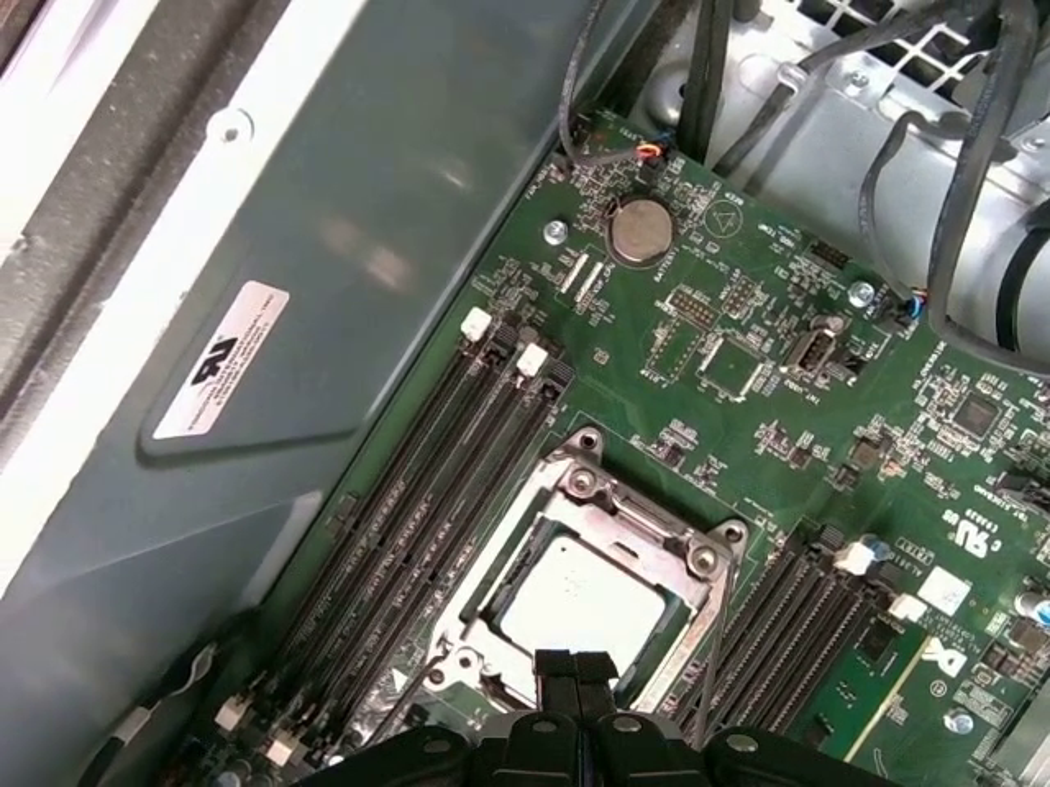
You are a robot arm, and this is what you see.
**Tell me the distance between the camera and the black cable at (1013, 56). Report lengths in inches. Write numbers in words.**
five inches

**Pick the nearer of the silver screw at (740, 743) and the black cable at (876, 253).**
the silver screw

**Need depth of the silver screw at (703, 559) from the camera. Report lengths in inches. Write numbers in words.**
eight inches

